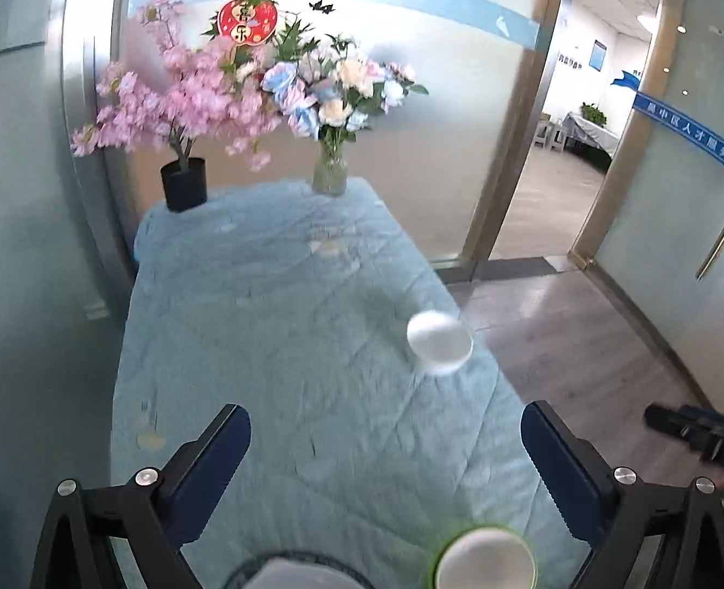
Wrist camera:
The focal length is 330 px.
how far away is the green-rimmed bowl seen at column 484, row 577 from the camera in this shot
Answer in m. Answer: 0.230 meters
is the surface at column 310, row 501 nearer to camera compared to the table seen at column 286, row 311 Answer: yes
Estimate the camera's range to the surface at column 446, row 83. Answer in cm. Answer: 91.2 centimeters
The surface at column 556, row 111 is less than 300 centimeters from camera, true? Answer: no
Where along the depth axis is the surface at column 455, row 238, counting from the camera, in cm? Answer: 142.4 centimeters
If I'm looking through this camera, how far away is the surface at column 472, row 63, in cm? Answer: 87.4 centimeters
